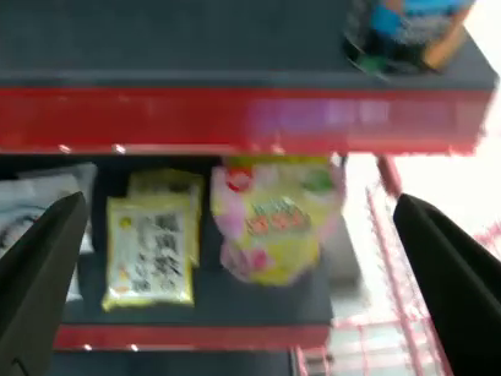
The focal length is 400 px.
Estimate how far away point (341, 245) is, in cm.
120.1
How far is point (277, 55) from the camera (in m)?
0.247
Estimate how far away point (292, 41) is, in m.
0.256
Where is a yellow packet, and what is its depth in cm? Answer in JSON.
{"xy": [148, 270], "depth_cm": 60.2}
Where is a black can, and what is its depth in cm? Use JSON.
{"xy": [403, 38], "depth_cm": 21.5}
